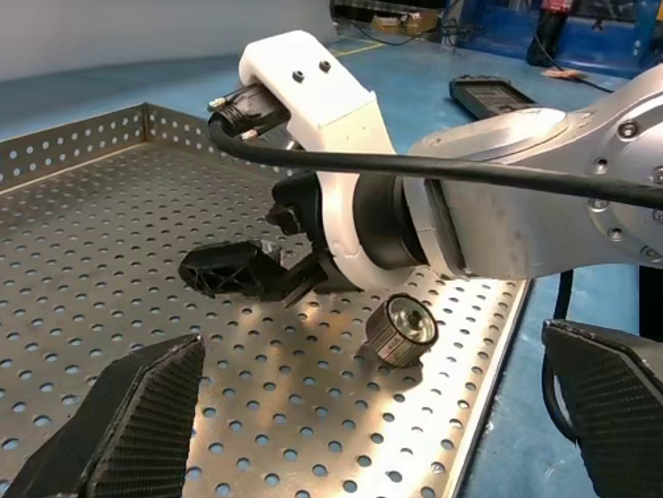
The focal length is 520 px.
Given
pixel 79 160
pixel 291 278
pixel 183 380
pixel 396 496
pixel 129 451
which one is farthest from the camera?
pixel 79 160

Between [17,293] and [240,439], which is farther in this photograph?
[17,293]

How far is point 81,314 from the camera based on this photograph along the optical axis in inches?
11.23

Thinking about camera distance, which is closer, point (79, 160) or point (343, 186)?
point (343, 186)

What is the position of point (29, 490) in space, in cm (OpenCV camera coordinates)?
(-3.5, 2.8, 5.8)

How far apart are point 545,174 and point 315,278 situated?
0.478ft

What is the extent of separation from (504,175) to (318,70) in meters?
0.114

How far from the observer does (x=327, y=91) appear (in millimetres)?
225

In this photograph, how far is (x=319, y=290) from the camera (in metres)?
0.275

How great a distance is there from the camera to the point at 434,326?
285mm

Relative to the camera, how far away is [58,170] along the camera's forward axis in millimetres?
453

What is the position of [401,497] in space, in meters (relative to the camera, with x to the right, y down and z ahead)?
(0.028, 0.101, 0.206)

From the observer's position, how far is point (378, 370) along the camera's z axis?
0.268m

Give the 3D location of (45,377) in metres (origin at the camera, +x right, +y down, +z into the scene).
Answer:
(-0.137, 0.062, 0.243)

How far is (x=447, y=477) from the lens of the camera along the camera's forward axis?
21.6cm

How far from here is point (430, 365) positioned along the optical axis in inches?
10.78

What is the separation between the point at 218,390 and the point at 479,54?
109.6 centimetres

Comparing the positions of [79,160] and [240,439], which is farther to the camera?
[79,160]

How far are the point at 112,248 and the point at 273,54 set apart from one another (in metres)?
0.196

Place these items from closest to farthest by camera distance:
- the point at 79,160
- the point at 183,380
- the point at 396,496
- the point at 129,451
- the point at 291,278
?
the point at 129,451 < the point at 183,380 < the point at 396,496 < the point at 291,278 < the point at 79,160

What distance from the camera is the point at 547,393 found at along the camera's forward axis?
0.260 metres

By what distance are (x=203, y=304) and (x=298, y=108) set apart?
0.140 m

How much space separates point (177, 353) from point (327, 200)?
0.142m
